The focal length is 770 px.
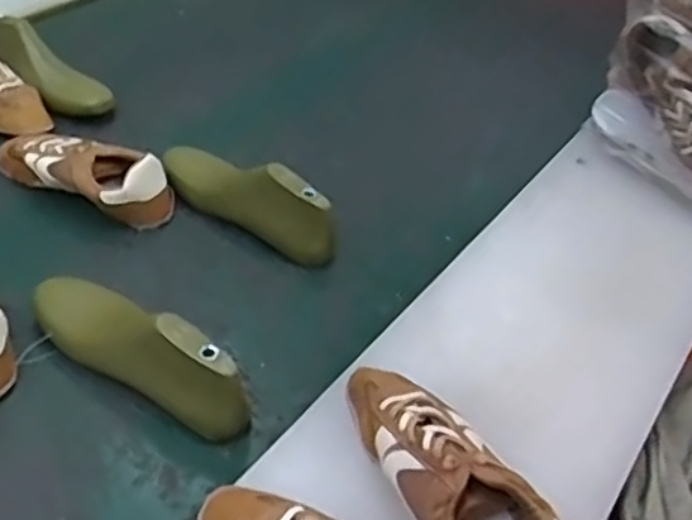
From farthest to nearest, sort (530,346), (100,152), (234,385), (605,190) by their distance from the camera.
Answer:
(605,190) > (100,152) > (530,346) > (234,385)

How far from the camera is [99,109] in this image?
104.0cm

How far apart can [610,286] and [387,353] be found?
0.966 feet

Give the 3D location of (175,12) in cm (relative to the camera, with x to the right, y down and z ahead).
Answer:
(-32.0, -46.4, 141.1)

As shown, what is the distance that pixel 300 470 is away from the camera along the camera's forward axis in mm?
653

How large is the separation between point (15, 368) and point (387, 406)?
1.178 feet

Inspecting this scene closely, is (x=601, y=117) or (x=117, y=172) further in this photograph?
(x=601, y=117)

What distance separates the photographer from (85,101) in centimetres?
103.7

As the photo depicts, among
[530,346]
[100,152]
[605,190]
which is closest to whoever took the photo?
[530,346]

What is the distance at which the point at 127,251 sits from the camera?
33.61 inches

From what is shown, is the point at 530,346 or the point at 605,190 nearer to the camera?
the point at 530,346

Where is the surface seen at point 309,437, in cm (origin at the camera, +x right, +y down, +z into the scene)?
(-3.3, 15.3, 67.4)

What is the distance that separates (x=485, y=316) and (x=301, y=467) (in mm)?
267

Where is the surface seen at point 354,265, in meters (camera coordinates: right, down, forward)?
(0.009, 0.005, 0.909)

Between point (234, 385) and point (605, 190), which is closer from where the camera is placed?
point (234, 385)

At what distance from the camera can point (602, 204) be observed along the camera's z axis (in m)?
0.987

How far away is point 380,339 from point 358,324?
77mm

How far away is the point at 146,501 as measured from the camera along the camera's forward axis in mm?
642

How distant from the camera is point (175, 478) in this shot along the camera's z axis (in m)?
0.657

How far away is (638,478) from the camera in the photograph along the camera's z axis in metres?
0.766

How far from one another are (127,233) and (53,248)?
0.083 m

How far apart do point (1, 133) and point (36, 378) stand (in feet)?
1.395

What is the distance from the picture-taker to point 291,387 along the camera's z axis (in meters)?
0.749
